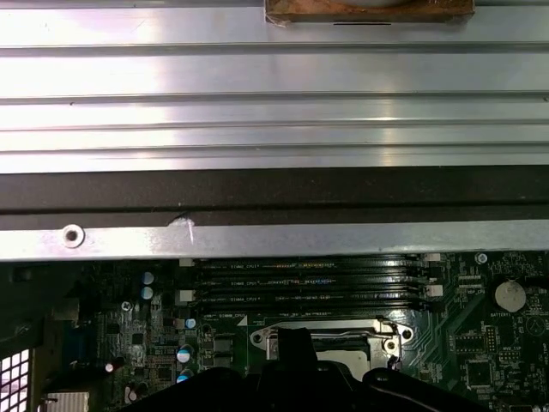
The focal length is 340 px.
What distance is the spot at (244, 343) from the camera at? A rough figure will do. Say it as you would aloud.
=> Twenty-one centimetres
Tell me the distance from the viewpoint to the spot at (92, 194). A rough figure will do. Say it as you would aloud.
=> Seven centimetres
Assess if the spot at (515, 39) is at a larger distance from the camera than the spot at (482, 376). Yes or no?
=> Yes
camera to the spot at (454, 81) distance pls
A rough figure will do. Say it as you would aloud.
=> Twenty-six centimetres
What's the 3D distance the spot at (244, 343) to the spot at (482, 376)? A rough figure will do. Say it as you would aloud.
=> Fifteen centimetres
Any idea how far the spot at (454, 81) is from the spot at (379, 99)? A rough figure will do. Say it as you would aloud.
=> Six centimetres
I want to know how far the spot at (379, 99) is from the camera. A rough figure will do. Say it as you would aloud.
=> Twenty-six centimetres
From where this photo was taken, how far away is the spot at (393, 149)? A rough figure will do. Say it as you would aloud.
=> Twenty-six centimetres
